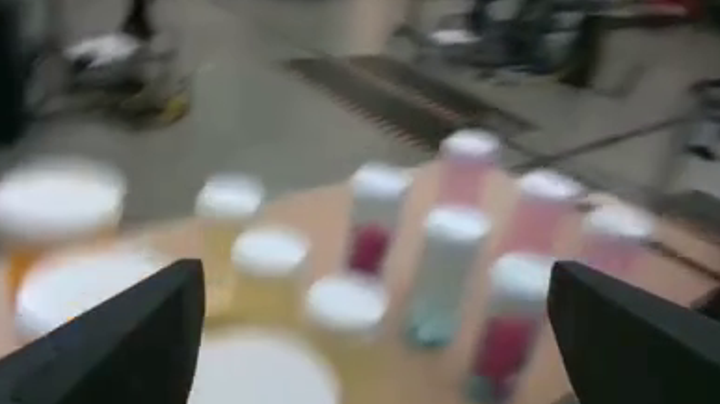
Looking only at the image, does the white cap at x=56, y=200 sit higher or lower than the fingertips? higher
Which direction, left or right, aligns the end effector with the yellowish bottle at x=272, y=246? left
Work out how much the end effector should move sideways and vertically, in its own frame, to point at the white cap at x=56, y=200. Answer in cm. 10.9 cm left, 2.7 cm down
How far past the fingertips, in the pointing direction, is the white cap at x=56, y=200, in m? ~0.108 m
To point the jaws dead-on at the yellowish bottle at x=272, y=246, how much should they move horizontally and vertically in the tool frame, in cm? 3.1 cm left, 4.6 cm down
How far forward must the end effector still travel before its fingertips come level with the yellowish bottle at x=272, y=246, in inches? ~4.3 in
